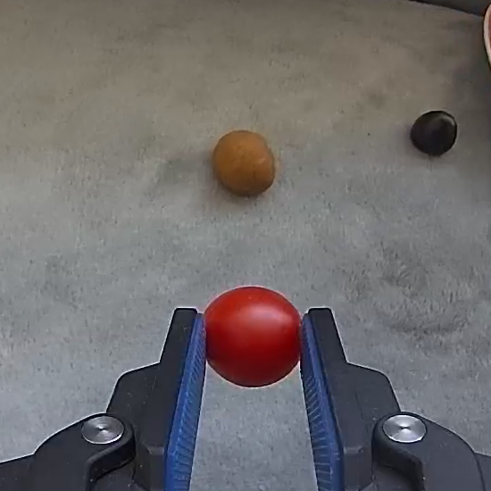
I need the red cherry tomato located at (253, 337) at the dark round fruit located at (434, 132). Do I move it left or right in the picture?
Right
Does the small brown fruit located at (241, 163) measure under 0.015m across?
No
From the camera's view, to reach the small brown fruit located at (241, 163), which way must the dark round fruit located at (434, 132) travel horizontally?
Left
